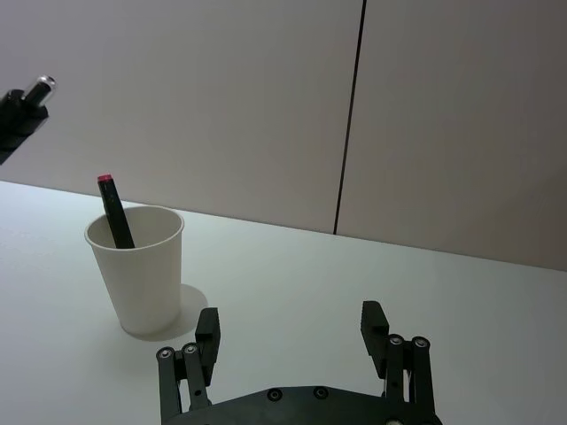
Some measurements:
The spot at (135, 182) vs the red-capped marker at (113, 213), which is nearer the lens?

the red-capped marker at (113, 213)

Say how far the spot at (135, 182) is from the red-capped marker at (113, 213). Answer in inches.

approximately 11.9 in

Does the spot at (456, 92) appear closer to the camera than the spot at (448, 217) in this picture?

yes

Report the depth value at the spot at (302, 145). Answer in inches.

approximately 20.2 in

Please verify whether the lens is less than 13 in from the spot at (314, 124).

no

